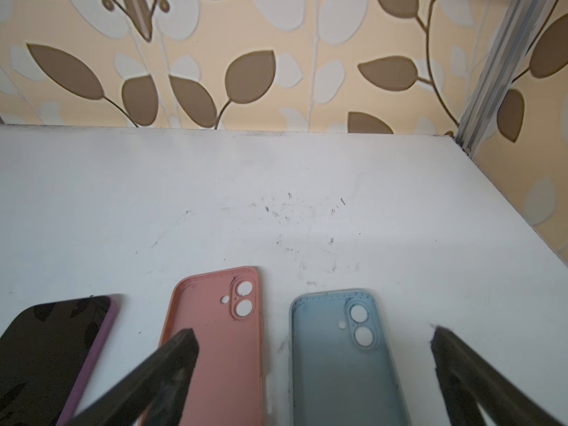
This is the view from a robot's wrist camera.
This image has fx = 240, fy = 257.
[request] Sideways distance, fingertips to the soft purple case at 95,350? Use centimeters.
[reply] Close to 16.2 cm left.
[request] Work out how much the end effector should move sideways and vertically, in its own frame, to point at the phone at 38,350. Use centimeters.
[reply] Shift 20.2 cm left and 7.9 cm down.
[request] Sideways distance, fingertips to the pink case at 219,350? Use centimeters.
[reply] Close to 7.0 cm left.
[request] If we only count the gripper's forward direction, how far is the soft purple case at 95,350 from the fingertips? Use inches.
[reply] Approximately 2.0 in.
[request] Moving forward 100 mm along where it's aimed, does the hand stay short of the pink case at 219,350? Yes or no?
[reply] no
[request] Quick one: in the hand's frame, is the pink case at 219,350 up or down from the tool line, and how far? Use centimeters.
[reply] Move the gripper 8.3 cm down.
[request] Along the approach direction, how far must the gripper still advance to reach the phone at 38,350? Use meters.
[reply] I'd say 0.050 m.
